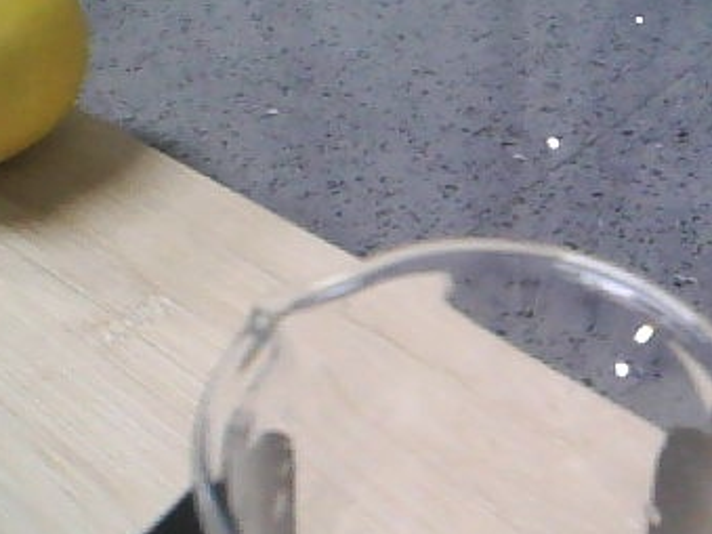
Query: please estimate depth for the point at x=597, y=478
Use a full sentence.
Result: The point at x=597, y=478 appears at a camera distance of 11 cm.
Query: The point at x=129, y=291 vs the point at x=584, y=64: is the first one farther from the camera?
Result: no
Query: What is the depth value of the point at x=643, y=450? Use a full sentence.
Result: The distance from the camera to the point at x=643, y=450 is 11 cm.
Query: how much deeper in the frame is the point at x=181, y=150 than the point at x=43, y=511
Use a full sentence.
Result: Behind the point at x=43, y=511, at a greater camera distance, sits the point at x=181, y=150, by 14 cm.
